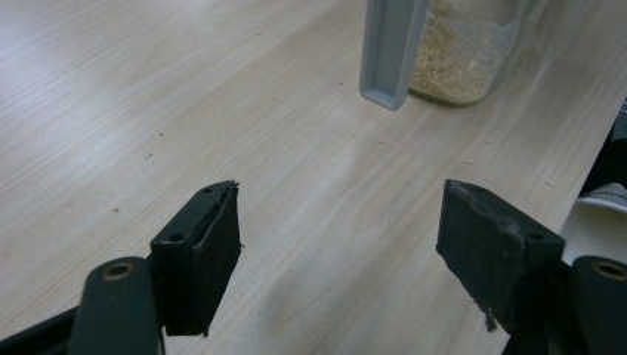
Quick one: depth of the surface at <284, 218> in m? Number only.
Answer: 0.148
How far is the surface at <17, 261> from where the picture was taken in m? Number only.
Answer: 0.144
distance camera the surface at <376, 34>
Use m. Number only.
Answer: 0.129
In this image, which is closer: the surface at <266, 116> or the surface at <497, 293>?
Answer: surface at <497, 293>
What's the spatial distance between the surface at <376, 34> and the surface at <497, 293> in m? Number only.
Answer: 0.103
